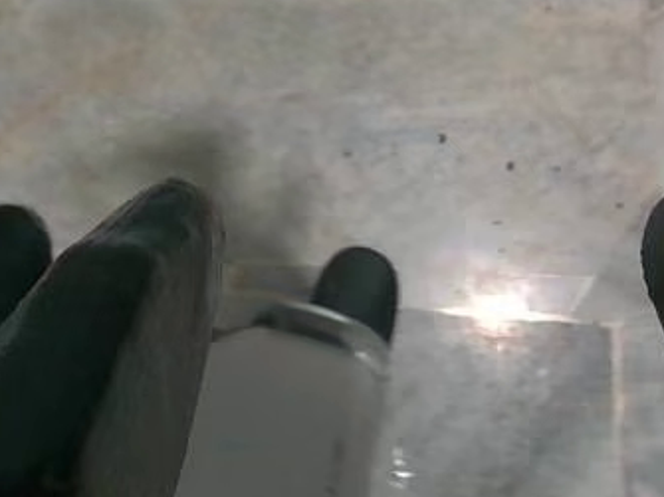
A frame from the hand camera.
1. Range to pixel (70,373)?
I'd say 6.3 cm.
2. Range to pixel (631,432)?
I'd say 63.8 cm.
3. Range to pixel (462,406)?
I'd say 64.7 cm.
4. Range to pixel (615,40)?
I'd say 64.5 cm.
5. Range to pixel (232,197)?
I'd say 66.3 cm.
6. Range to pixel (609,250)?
I'd say 64.2 cm.
